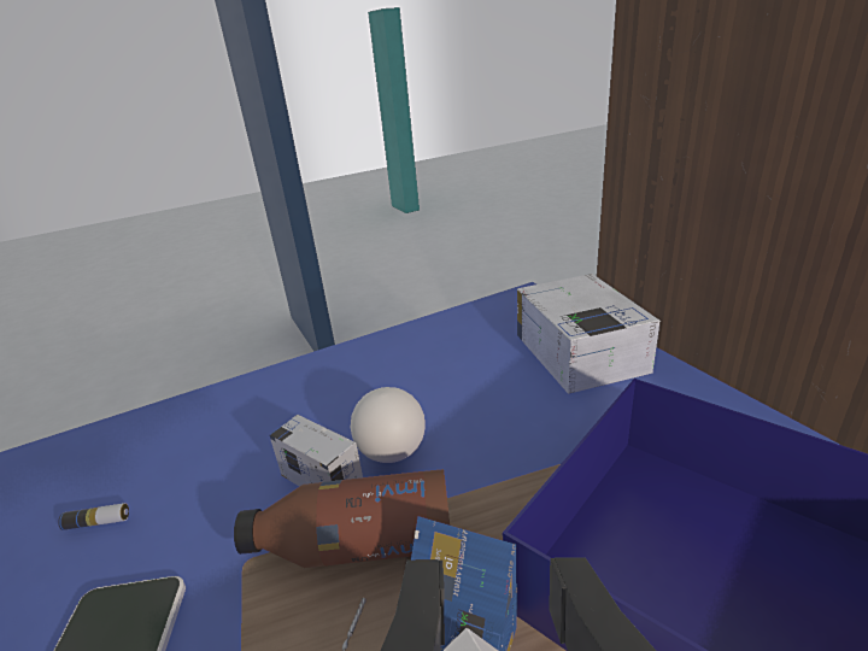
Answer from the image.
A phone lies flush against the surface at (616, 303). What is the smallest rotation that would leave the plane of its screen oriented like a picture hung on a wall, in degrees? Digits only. 90
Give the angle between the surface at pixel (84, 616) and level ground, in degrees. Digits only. 0
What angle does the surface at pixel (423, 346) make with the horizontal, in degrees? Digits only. 0
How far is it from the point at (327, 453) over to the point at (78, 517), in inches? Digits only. 8
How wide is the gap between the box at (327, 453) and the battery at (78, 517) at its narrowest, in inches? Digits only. 5
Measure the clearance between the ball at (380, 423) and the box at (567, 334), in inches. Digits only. 6
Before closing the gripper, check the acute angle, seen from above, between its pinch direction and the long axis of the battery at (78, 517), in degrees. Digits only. 6
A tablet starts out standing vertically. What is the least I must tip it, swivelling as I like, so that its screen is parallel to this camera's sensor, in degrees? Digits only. 29
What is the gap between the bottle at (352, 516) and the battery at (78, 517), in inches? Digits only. 5
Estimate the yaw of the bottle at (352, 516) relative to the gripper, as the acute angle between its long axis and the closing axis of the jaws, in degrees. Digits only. 3
